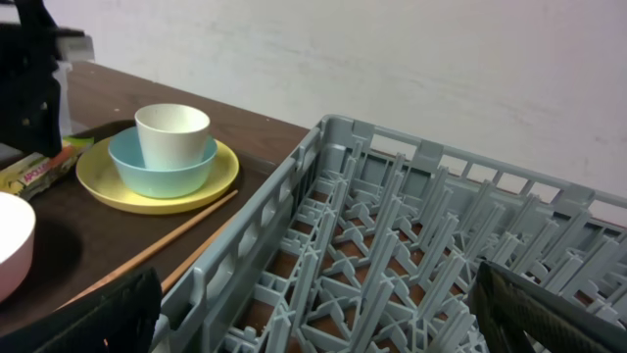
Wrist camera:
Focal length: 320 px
Question: How far am I from the small white cup at (172, 124), measured at the fingertips, in inches?
Answer: Around 13.0 inches

Question: How much approach distance remains between the fingertips and the light blue bowl at (160, 184), in inches?
Answer: Around 9.3 inches

Question: Estimate the camera's range to the chopstick at (153, 249). (Unit: inches)
Answer: Around 11.7 inches

Question: What side-to-side motion aligns the claw with the chopstick at (153, 249), in inches?
Answer: Left 5.9 inches

Question: Lateral shift needed to align the end effector with the light blue bowl at (160, 184), in inches?
Answer: Left 6.5 inches

